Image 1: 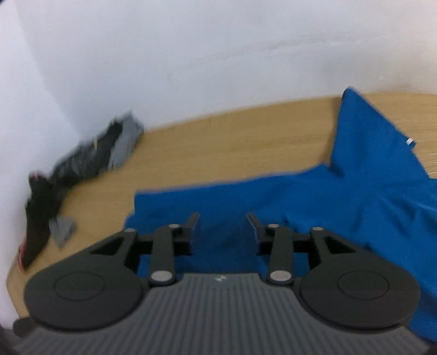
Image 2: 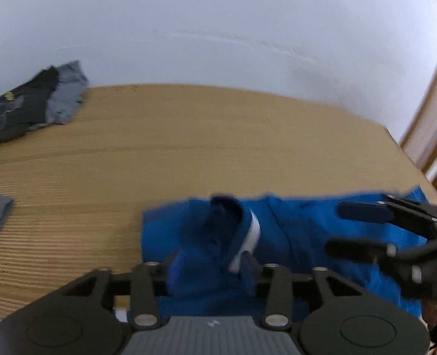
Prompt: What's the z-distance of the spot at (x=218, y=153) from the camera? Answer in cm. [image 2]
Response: roughly 39 centimetres

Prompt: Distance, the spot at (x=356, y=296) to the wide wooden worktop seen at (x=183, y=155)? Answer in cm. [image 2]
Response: roughly 34 centimetres

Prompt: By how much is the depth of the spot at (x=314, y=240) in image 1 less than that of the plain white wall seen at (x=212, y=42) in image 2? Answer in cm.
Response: 47 centimetres

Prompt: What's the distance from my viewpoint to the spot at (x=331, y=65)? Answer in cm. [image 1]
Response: roughly 36 centimetres

